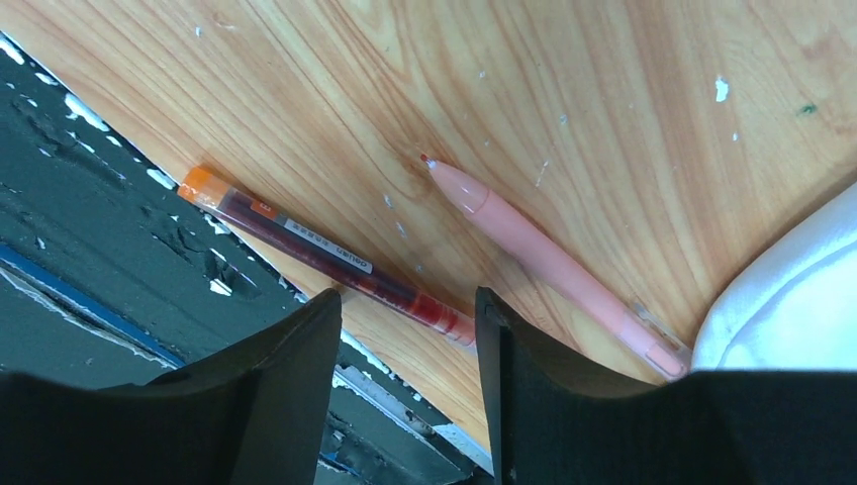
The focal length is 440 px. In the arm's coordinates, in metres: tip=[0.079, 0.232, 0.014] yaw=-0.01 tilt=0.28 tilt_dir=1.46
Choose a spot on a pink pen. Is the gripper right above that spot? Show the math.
Pink pen: at (483, 206)
Going straight down, the gripper lands at: (407, 297)
Gap right in the image ≈ 0.022 m
Gap up in the image ≈ 0.040 m
Image right, in the arm's axes = (cos(yaw), sin(yaw)) = (cos(-0.01), sin(-0.01)) = (1.000, -0.010)
Image up, in the arm's axes = (-sin(yaw), cos(yaw)) = (0.010, 1.000)
Move = gap right × image right + gap up × image up = 0.022 × (1.000, -0.010) + 0.040 × (0.010, 1.000) = (0.022, 0.040) m
Goal = tip + move = (0.079, 0.232) + (0.022, 0.040) = (0.101, 0.272) m
Length of the move = √(0.022² + 0.040²) = 0.046 m
Lined up (within 0.02 m)? 0.046 ≥ 0.02, so no
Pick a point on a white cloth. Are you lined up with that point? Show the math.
White cloth: at (780, 320)
Going straight down, the gripper lands at: (407, 297)
Gap right in the image ≈ 0.119 m
Gap up in the image ≈ 0.001 m
Image right, in the arm's axes = (cos(yaw), sin(yaw)) = (cos(-0.01), sin(-0.01)) = (1.000, -0.010)
Image up, in the arm's axes = (-sin(yaw), cos(yaw)) = (0.010, 1.000)
Move = gap right × image right + gap up × image up = 0.119 × (1.000, -0.010) + 0.001 × (0.010, 1.000) = (0.119, 0.000) m
Goal = tip + move = (0.079, 0.232) + (0.119, 0.000) = (0.198, 0.232) m
Length of the move = √(0.119² + 0.000²) = 0.119 m
Lined up (within 0.02 m)? 0.119 ≥ 0.02, so no
